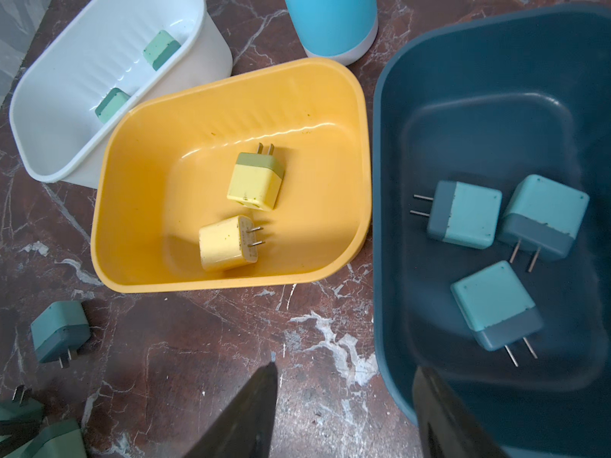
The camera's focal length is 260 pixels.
left-right and up-down from the tool axis to the yellow plastic tub seen at (303, 130): 44 mm to the left, 56 mm up
the yellow plastic tub seen at (303, 130) offset from the fingertips along pointing direction: 216 mm
